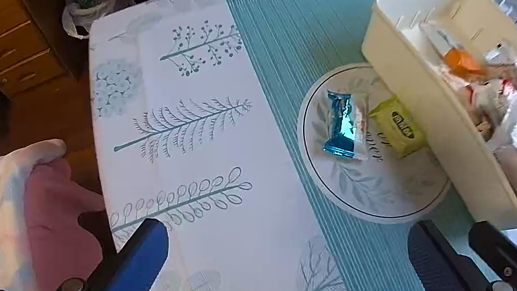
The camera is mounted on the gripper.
At what distance from the camera does the blue-foil snack at x=340, y=124 appear? Answer: 33.1 cm
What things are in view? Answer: A table with a leaf-print cloth, a round mat, small snack packets, a plastic bin of packets, wooden drawers and part of a pink seat are in view.
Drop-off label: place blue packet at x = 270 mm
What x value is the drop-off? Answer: The drop-off is at x = 270 mm.
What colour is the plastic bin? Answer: The plastic bin is cream.
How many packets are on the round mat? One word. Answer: Two.
